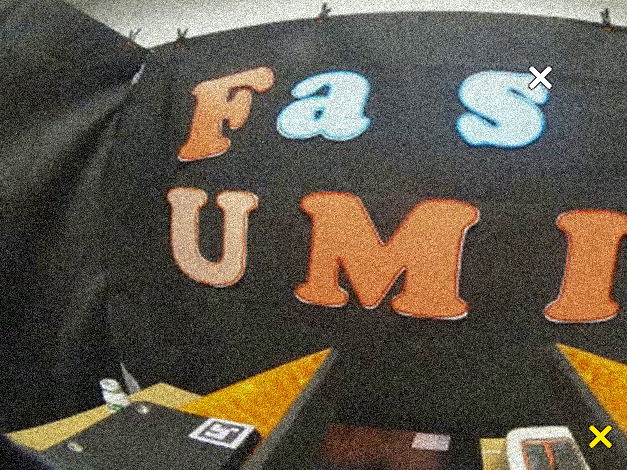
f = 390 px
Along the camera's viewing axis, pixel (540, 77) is 730 mm out.
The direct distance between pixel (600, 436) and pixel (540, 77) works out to 936 mm.
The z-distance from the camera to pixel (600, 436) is 72 mm.
